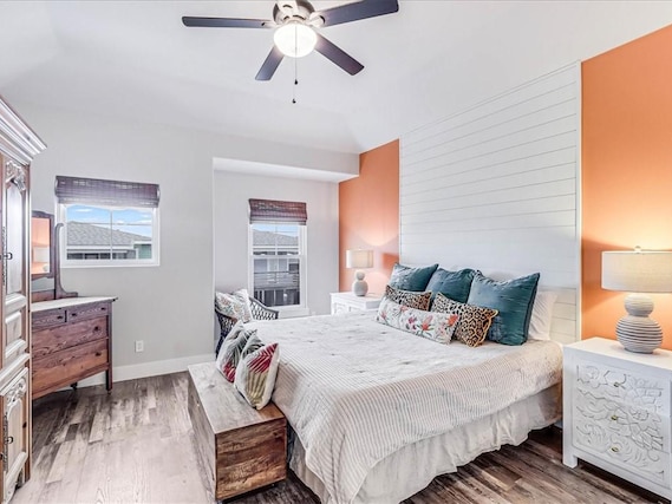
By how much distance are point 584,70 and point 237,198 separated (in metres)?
3.89

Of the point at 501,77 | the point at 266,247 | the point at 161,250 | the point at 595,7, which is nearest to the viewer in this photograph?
the point at 595,7

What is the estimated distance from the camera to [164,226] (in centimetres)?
396

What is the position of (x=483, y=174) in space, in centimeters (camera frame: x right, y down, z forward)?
(136, -72, 336)

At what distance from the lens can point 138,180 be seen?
3825 mm

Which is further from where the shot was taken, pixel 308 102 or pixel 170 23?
pixel 308 102

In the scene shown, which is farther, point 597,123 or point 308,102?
point 308,102

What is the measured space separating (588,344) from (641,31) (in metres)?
2.02

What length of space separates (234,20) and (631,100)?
101 inches

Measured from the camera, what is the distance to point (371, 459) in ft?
5.60

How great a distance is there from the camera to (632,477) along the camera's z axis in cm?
202

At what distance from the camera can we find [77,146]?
3.56 meters

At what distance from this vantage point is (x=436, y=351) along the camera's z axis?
2471mm

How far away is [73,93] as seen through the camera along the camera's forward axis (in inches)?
133

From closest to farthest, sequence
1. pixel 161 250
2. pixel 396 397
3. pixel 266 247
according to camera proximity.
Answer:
1. pixel 396 397
2. pixel 161 250
3. pixel 266 247

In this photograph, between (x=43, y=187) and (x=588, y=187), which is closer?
(x=588, y=187)

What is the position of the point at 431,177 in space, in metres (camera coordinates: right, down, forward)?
(1.03, -0.80, 3.92)

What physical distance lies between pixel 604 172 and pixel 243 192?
3.94 metres

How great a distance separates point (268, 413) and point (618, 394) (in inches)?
78.5

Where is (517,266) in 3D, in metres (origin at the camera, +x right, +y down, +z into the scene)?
(1.53, 0.12, 3.06)

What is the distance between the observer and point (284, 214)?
17.0 feet

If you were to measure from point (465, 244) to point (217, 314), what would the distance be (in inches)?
111

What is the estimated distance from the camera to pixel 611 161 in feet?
8.17
